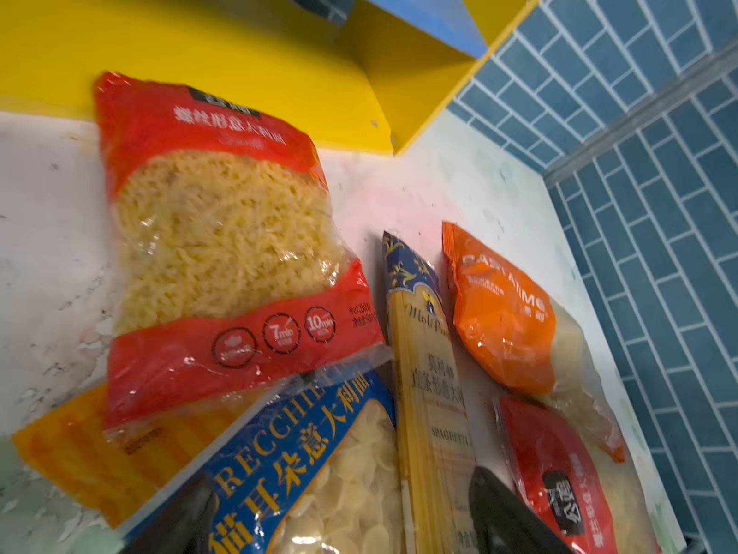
Going 0.3 m along the direction the fingers point: short of the spaghetti pack at column 431, row 384 still? Write 1 for yes and 0 for no. 0
Hey, is the blue bag at column 330, row 479 within 0.2 m of your fingertips right now? Write 1 for yes and 0 for no. 1
Find the left/right offset of the spaghetti pack at column 431, row 384 relative to the tips of the gripper. Tell me briefly. Something like 0.073 m right.
